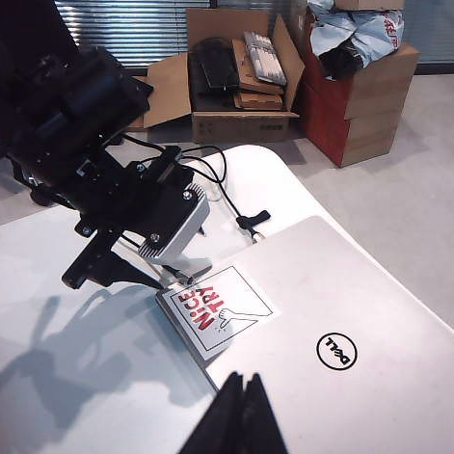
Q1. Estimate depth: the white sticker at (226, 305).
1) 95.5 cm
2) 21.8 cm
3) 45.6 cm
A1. 3

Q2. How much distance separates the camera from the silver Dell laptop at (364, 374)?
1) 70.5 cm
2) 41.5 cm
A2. 2

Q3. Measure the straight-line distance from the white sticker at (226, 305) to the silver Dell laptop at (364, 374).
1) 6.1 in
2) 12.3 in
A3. 1

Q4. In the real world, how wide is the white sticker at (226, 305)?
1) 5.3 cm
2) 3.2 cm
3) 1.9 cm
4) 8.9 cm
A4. 4

